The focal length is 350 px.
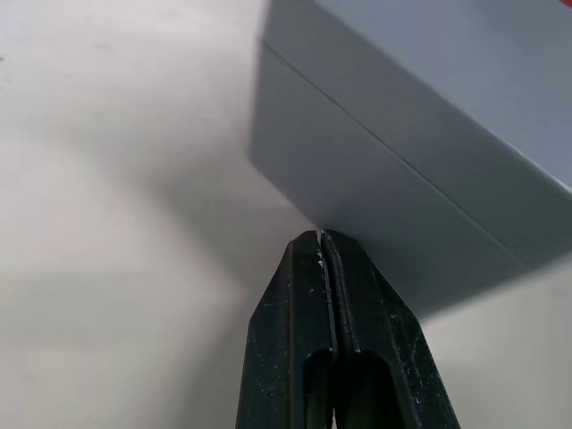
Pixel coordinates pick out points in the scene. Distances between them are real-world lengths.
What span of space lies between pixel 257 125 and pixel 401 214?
45 mm

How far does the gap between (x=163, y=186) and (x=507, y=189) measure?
0.278 feet

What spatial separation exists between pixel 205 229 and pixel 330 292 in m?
0.044

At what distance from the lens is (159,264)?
0.297 feet

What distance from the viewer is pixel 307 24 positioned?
0.064m

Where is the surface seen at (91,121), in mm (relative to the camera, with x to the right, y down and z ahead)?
(-60, -28, 107)

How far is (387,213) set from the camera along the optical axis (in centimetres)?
7.9

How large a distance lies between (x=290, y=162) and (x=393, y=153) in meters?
0.034

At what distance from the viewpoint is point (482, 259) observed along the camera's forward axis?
0.068 metres

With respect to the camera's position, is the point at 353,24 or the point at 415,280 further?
the point at 415,280

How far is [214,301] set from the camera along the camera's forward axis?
8.8cm

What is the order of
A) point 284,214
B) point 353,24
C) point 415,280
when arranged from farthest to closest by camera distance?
point 284,214, point 415,280, point 353,24

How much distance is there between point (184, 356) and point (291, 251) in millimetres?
34

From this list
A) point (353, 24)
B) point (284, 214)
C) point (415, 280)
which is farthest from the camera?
point (284, 214)

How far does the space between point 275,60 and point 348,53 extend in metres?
0.017

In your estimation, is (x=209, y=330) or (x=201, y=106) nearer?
(x=209, y=330)

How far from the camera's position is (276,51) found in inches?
2.83

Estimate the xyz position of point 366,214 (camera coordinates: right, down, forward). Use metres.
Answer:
(0.019, 0.000, 0.084)

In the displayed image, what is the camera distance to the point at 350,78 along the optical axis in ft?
0.217

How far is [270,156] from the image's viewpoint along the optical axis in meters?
0.101

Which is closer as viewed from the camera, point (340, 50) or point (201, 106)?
point (340, 50)

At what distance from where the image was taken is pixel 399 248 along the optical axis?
80 mm

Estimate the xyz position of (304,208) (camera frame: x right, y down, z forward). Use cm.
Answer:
(0.5, -0.1, 10.5)
